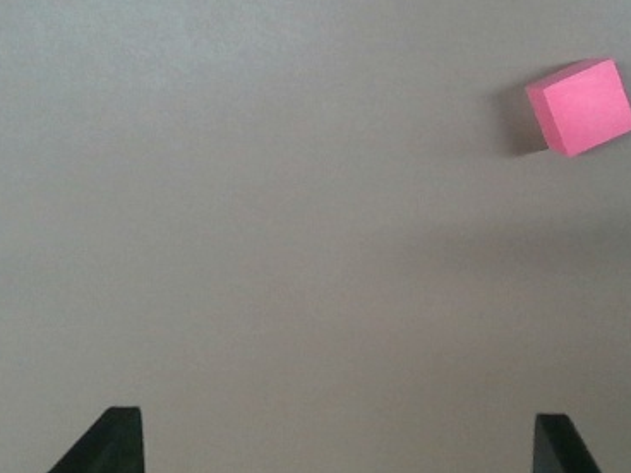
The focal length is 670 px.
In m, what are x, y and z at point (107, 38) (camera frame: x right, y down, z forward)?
(-0.176, -0.169, 0.574)

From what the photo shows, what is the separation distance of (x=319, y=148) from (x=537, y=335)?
26.5cm

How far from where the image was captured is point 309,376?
63.5cm

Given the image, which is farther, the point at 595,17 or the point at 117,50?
the point at 117,50

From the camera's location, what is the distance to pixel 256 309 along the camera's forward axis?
24.55 inches

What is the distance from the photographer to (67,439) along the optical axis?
674mm

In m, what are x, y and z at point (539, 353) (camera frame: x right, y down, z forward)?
(0.210, 0.110, 0.610)

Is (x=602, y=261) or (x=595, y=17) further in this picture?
(x=602, y=261)

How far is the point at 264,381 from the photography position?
641 mm

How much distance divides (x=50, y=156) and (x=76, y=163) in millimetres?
23

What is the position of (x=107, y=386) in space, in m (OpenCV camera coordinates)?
(-0.195, 0.141, 0.656)

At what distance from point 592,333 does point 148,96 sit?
0.45 metres

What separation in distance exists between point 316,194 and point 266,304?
0.370 ft

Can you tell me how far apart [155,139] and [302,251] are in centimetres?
16.2

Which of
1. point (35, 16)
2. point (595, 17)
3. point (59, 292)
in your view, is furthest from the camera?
point (59, 292)

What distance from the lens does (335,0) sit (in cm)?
54.8

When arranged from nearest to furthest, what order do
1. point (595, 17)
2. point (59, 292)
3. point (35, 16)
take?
point (595, 17)
point (35, 16)
point (59, 292)

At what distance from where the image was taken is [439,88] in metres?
0.56

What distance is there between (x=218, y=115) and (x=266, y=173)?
6.5 centimetres

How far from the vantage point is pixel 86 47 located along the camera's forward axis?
57.7cm

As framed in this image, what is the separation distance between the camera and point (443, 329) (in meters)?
0.61

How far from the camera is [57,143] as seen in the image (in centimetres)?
60.1

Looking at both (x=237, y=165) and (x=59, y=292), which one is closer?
(x=237, y=165)
